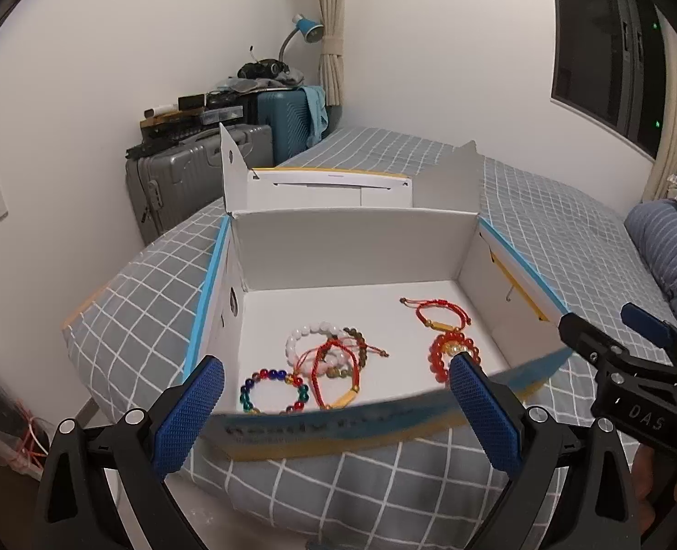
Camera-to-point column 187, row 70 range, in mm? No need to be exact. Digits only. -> 655
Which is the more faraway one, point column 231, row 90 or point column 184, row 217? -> point column 231, row 90
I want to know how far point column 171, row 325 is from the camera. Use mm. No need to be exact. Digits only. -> 303
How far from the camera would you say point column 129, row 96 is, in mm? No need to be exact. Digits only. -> 516
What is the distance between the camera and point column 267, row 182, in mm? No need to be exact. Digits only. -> 512
